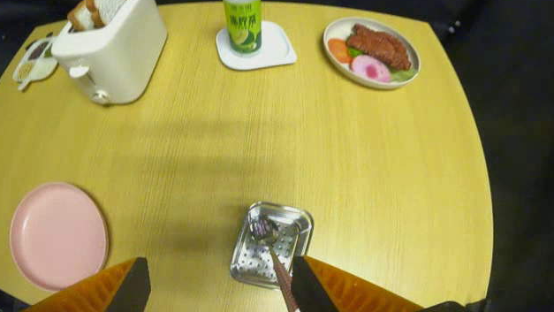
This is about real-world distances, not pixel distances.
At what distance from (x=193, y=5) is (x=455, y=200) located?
0.72 m

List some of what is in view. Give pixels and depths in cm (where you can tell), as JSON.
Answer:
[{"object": "metal perforated cutlery holder", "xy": [256, 265]}, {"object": "green-labelled bottle", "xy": [241, 11], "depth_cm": 38.0}, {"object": "yellow wooden table", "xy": [216, 134], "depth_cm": 43.2}, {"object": "small white dish", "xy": [34, 64], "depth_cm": 50.1}, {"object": "pink plate", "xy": [58, 234], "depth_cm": 34.3}, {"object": "white toaster", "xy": [117, 44], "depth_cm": 34.2}]

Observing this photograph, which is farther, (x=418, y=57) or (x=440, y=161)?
(x=418, y=57)

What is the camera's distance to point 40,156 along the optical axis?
1.341 feet

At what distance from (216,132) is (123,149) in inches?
6.23

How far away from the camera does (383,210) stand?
37.9cm

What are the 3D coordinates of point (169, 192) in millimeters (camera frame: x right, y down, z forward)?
(-152, 60, 389)

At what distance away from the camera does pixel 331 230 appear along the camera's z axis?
1.207ft

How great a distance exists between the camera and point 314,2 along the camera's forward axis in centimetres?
63.1

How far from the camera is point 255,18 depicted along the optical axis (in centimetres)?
40.1

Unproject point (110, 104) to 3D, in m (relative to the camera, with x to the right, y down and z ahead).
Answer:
(-0.302, -0.110, 0.460)

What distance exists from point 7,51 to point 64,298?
1.18 metres

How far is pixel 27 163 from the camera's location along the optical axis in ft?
1.31

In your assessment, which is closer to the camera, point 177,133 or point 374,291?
point 374,291

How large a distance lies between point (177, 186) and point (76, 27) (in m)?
0.33

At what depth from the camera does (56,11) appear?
573 millimetres

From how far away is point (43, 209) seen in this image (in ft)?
1.16

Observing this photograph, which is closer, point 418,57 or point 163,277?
point 163,277
